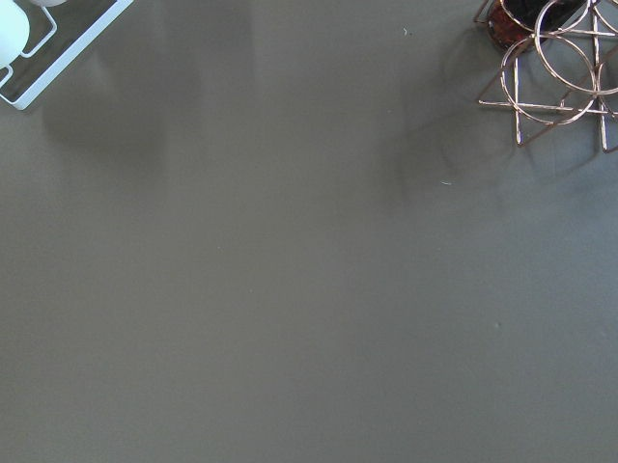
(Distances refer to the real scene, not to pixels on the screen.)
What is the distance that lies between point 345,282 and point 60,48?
1.172ft

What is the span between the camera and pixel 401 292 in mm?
414

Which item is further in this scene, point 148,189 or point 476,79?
point 476,79

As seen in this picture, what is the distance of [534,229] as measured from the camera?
0.430m

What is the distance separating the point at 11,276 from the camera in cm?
40.2

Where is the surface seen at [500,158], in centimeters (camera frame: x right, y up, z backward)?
(18.7, 7.4, -44.0)

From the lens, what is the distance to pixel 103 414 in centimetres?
38.7

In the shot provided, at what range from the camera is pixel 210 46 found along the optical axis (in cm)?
44.7

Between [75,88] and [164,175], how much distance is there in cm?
12.5

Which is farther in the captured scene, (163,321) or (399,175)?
(399,175)

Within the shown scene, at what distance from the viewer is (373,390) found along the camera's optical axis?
39.9 centimetres

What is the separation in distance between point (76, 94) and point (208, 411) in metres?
0.323

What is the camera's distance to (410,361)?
40.5 cm

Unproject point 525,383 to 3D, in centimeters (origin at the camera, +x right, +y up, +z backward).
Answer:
(19.6, -13.5, -40.5)

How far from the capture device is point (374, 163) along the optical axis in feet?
1.423

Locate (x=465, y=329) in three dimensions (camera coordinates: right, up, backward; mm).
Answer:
(143, -87, -411)

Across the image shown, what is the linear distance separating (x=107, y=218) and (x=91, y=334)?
0.105m

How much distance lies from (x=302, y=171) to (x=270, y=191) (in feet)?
0.119

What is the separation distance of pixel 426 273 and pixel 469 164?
0.382 ft

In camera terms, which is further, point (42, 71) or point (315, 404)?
point (42, 71)

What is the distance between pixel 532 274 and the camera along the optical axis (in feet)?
1.385
